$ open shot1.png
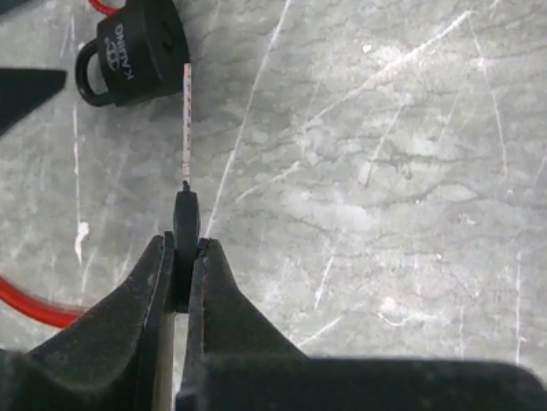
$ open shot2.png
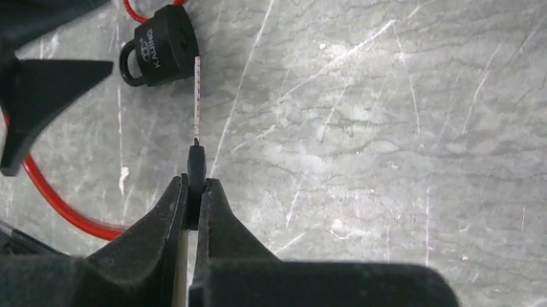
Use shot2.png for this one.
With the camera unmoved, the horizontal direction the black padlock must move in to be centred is right.
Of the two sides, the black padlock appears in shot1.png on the left.
